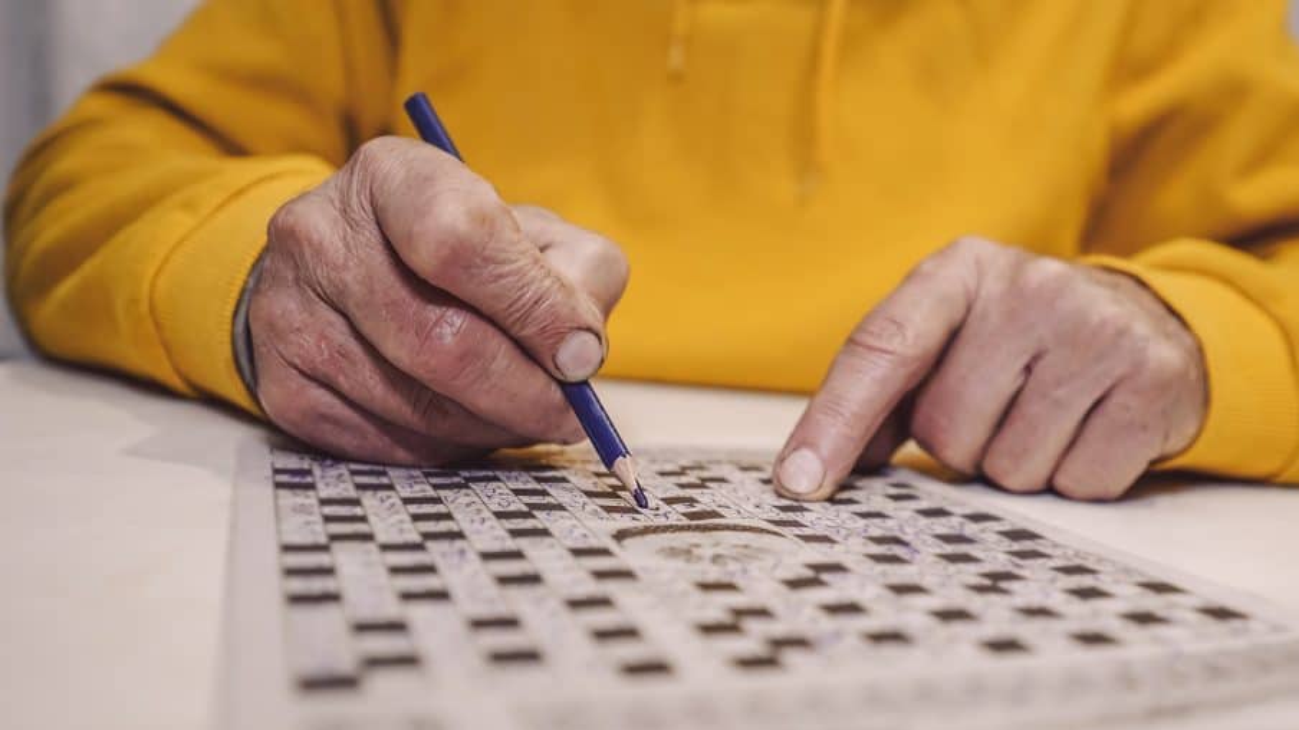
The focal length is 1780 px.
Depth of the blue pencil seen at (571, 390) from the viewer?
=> 22.6 inches
